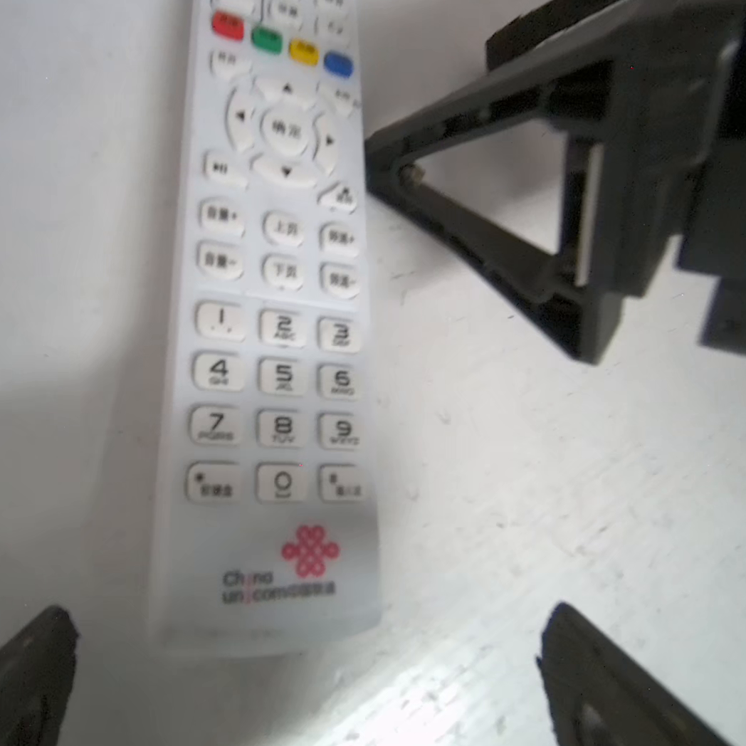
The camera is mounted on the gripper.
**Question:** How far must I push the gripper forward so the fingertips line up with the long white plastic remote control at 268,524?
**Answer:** approximately 12 mm

